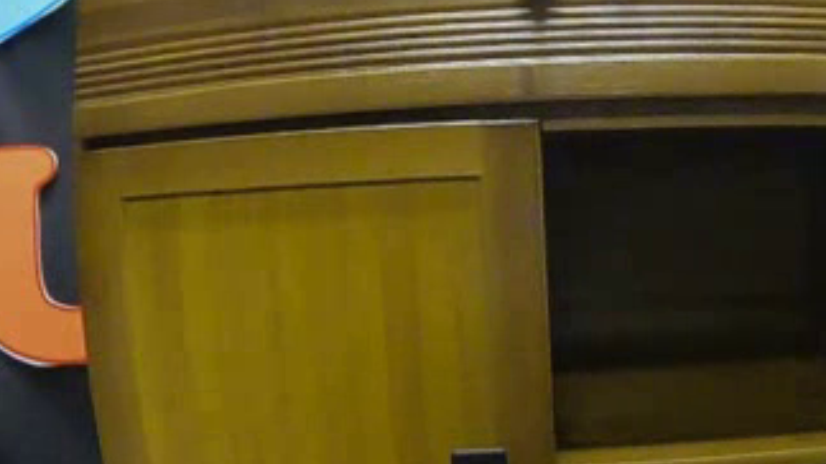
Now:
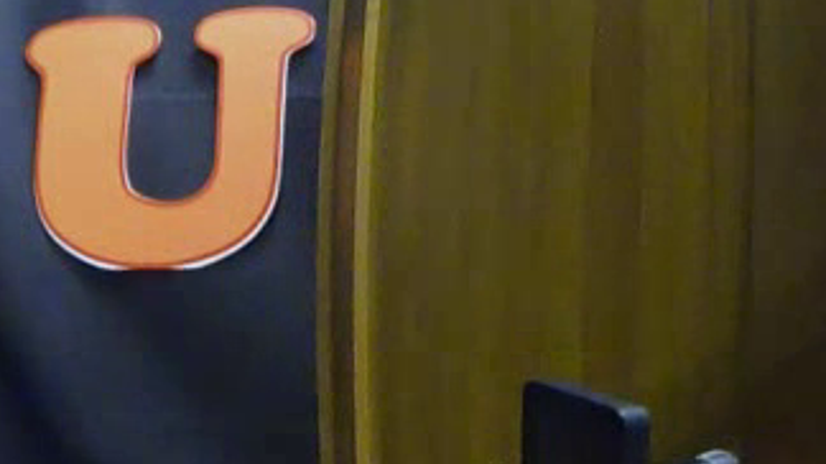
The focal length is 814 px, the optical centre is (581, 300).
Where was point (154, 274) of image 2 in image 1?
[74, 368]
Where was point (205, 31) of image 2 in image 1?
hidden
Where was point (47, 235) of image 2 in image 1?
out of view
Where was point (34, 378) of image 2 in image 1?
out of view
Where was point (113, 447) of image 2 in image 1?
out of view
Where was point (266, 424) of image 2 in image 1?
out of view
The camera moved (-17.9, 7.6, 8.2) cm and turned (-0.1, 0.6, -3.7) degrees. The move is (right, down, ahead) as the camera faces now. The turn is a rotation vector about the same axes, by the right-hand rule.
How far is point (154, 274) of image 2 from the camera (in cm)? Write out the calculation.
Match in image 1: (74, 368)
Lens distortion: too large to triangulate
Depth ≈ 72.5 cm
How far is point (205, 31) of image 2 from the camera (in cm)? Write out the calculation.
Match in image 1: hidden, so can't triangulate
Depth ≈ 71.3 cm
